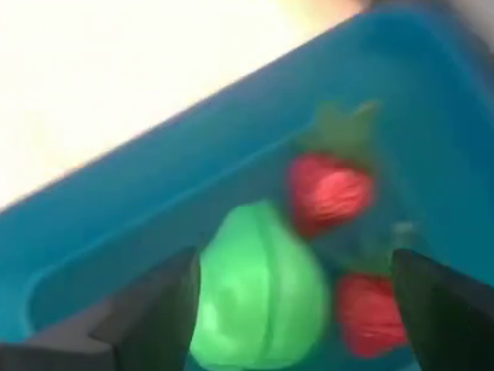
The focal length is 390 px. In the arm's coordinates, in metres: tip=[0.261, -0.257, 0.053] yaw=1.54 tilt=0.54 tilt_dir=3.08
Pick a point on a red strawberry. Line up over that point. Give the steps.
Red strawberry: at (366, 309)
Going straight down, the gripper lands at: (287, 276)
Error right in the picture ≈ 0.029 m
Error up in the picture ≈ -0.012 m
Picture right, in the arm's axes = (cos(yaw), sin(yaw)) = (cos(1.54), sin(1.54)) = (0.031, 1.000)
Picture up, in the arm's axes = (-sin(yaw), cos(yaw)) = (-1.000, 0.031)
Move = error right · picture right + error up · picture up = 0.029 · (0.031, 1.000) + (-0.012) · (-1.000, 0.031) = (0.013, 0.029) m
Goal = tip + move = (0.261, -0.257) + (0.013, 0.029) = (0.274, -0.228) m
Length of the move = √(0.013² + 0.029²) = 0.032 m
Lined up to begin with (within 0.02 m)? 0.032 ≥ 0.02, so no
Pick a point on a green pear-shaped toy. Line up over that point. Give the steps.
Green pear-shaped toy: at (263, 306)
Going straight down, the gripper lands at: (287, 276)
Error right in the picture ≈ -0.008 m
Error up in the picture ≈ -0.009 m
Picture right, in the arm's axes = (cos(yaw), sin(yaw)) = (cos(1.54), sin(1.54)) = (0.031, 1.000)
Picture up, in the arm's axes = (-sin(yaw), cos(yaw)) = (-1.000, 0.031)
Move = error right · picture right + error up · picture up = -0.008 · (0.031, 1.000) + (-0.009) · (-1.000, 0.031) = (0.009, -0.008) m
Goal = tip + move = (0.261, -0.257) + (0.009, -0.008) = (0.270, -0.265) m
Length of the move = √(0.009² + (-0.008)²) = 0.012 m
Lined up to begin with (within 0.02 m)? 0.012 < 0.02, so yes
